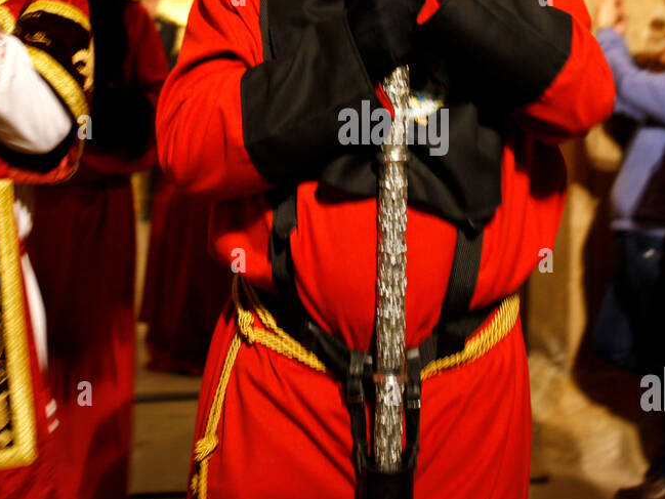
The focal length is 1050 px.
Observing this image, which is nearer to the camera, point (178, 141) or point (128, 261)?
point (178, 141)

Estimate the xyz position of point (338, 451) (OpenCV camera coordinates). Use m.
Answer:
(0.01, 0.36, 1.89)

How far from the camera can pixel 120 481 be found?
3.80m

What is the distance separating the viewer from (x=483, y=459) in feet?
6.37

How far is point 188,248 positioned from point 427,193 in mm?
3078

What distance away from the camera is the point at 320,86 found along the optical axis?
1.70 metres

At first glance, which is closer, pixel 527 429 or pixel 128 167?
pixel 527 429

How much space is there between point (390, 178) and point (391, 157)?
1.4 inches

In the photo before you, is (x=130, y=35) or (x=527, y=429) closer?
(x=527, y=429)

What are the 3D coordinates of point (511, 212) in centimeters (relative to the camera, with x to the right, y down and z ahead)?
(33, -7, 189)

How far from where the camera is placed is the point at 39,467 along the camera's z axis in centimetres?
227

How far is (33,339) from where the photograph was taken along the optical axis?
231 cm

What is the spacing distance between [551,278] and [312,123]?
3095 millimetres

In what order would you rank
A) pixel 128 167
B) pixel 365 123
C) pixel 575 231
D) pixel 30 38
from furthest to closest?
pixel 575 231
pixel 128 167
pixel 30 38
pixel 365 123

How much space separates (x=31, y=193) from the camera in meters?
2.51

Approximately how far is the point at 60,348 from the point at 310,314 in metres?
2.15

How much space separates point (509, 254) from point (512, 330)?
0.20 metres

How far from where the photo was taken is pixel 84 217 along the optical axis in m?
3.84

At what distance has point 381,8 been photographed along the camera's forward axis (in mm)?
1719

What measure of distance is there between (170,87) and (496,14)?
0.60 metres

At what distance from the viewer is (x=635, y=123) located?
14.3ft

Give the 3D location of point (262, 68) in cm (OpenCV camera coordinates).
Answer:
(-12, -31, 177)

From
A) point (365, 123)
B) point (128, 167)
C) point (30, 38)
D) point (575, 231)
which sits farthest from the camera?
point (575, 231)
